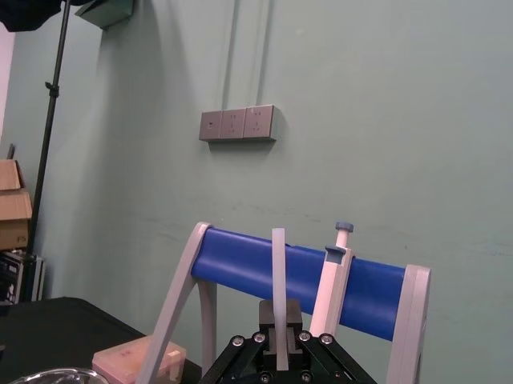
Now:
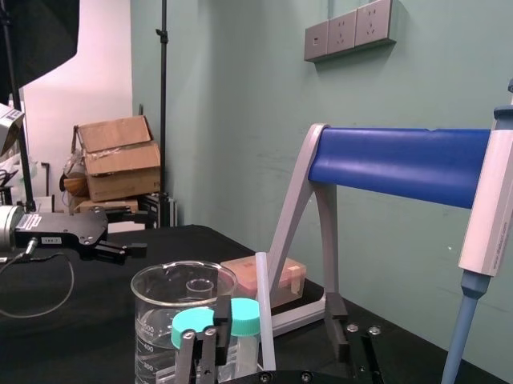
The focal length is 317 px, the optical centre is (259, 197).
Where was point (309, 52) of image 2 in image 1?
[204, 133]
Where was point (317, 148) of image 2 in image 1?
[200, 246]
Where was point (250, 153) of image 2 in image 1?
[139, 216]
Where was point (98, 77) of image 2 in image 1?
out of view
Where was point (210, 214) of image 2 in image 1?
[86, 277]
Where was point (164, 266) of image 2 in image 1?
[27, 379]
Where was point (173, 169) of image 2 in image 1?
[46, 222]
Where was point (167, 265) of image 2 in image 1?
[30, 377]
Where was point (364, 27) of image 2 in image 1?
[251, 124]
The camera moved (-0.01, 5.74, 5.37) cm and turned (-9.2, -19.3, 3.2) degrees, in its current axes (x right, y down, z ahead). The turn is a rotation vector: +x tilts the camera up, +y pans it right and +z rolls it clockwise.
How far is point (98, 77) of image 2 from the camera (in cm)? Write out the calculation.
In image 1: out of view, so can't triangulate
Depth ≈ 245.6 cm
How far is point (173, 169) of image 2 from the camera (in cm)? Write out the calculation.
In image 1: (46, 222)
Lens distortion: small
With the camera's turn undone = (46, 222) rotated by (9.2, 19.3, -3.2) degrees = (177, 178)
Disparity in y = 178 − 169 = 9 px, too small to triangulate
Depth ≈ 190.4 cm
